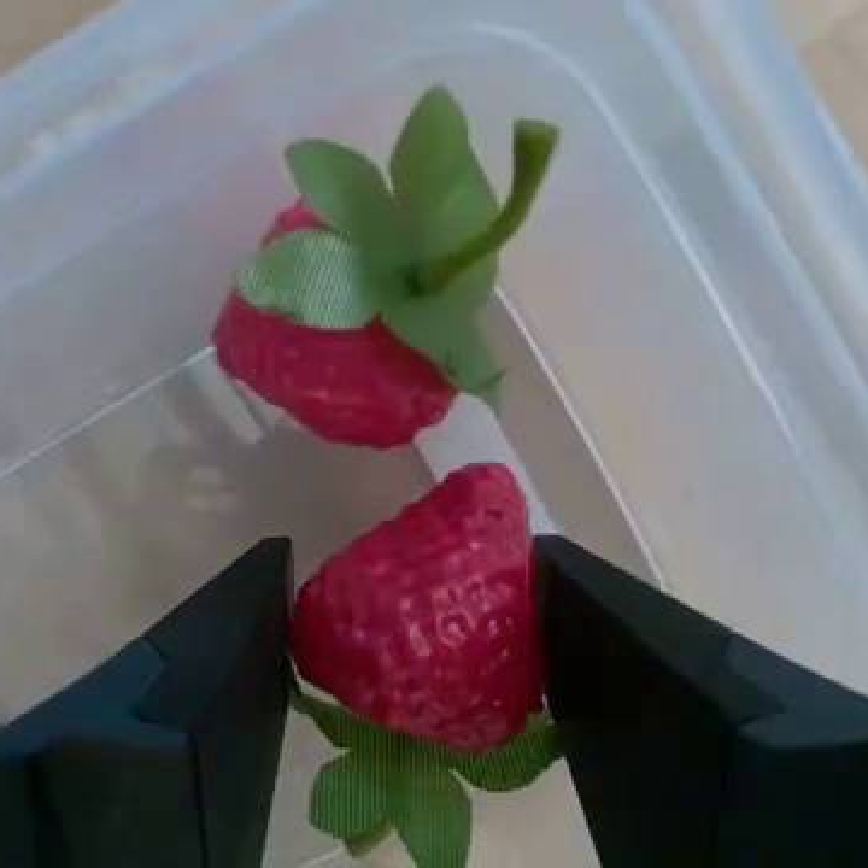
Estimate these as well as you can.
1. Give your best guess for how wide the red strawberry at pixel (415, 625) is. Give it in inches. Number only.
1.1
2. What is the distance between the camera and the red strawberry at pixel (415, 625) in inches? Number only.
3.4
